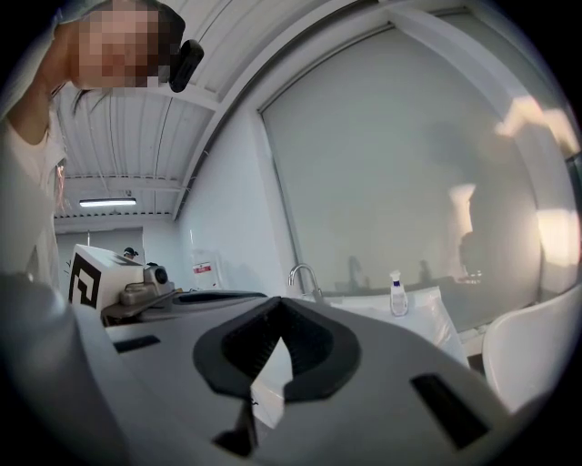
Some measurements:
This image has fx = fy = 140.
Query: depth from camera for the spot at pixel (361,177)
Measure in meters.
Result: 0.631m
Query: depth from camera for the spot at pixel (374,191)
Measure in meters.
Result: 0.598m
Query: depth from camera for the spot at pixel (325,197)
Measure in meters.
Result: 0.767m
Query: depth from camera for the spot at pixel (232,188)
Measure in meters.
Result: 1.158m
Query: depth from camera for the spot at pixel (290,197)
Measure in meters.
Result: 0.925m
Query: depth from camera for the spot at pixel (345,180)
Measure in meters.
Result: 0.687m
